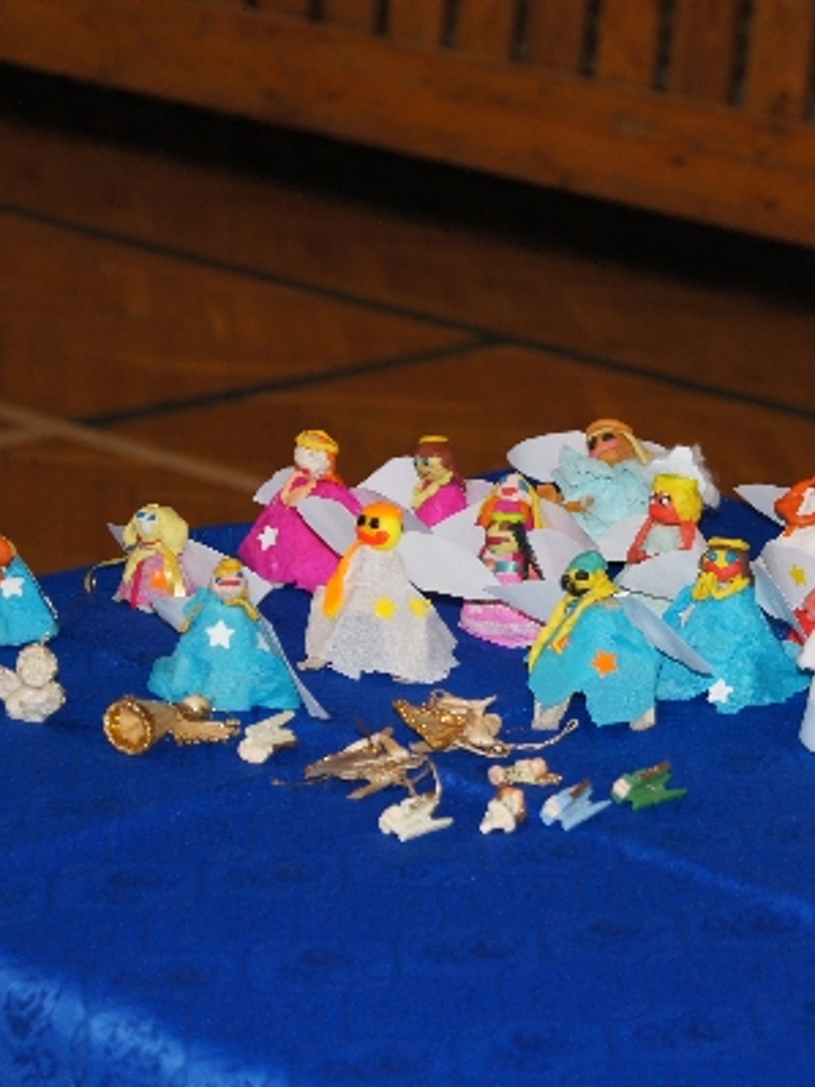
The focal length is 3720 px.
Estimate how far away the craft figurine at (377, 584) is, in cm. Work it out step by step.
Opposite edges: (389, 501), (390, 676)
Physical size ≈ 8.4 cm
Size in pixels = √((390 - 389)² + (676 - 501)²) = 175 px
Distance from the camera = focal length · physical size / size in pixels = 3720 · 8.4 / 175 = 178.6 cm
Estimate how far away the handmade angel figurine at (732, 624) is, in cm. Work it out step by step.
Opposite edges: (732, 538), (732, 713)
Physical size ≈ 9.2 cm
Size in pixels = 713 - 538 = 175 px
Distance from the camera = focal length · physical size / size in pixels = 3720 · 9.2 / 175 = 195.6 cm
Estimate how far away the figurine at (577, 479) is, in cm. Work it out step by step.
Opposite edges: (549, 433), (643, 514)
Physical size ≈ 6.5 cm
Size in pixels = √((643 - 549)² + (514 - 433)²) = 124 px
Distance from the camera = focal length · physical size / size in pixels = 3720 · 6.5 / 124 = 195.0 cm
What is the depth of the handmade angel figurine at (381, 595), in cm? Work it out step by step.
Opposite edges: (378, 501), (378, 673)
Physical size ≈ 8.3 cm
Size in pixels = 673 - 501 = 172 px
Distance from the camera = focal length · physical size / size in pixels = 3720 · 8.3 / 172 = 179.5 cm
